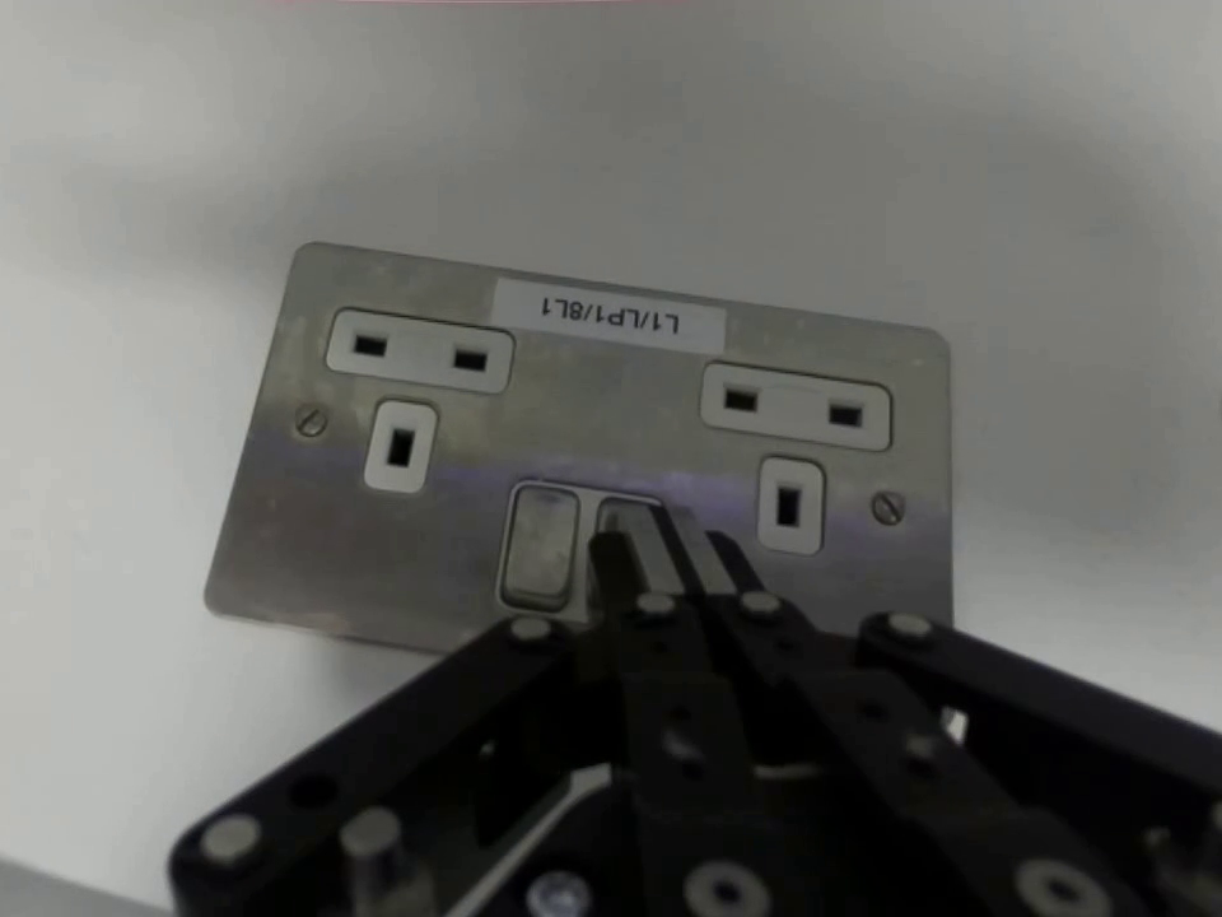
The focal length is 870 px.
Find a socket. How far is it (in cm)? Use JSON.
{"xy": [596, 426], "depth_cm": 18.3}
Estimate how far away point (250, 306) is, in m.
0.195
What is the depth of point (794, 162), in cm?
20.8
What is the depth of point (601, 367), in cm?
18.8
